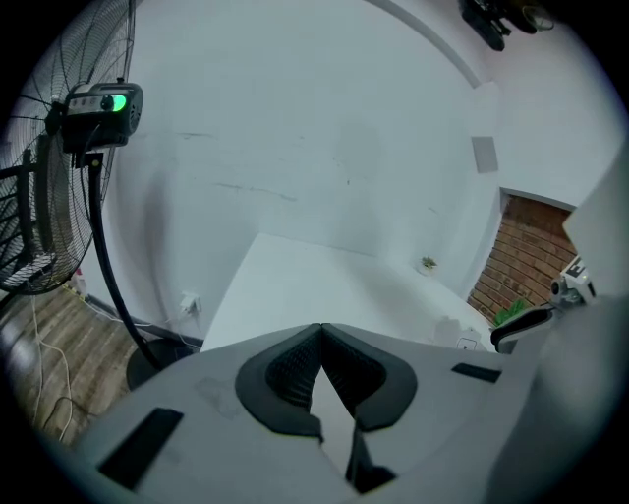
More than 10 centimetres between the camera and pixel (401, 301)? yes
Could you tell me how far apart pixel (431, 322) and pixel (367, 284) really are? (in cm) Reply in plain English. Pixel (431, 322) and pixel (367, 284) sit about 17.4 centimetres from each other.
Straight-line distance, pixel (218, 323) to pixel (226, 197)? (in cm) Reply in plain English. A string stretched from pixel (218, 323) to pixel (226, 197) would measure 41.0 centimetres.
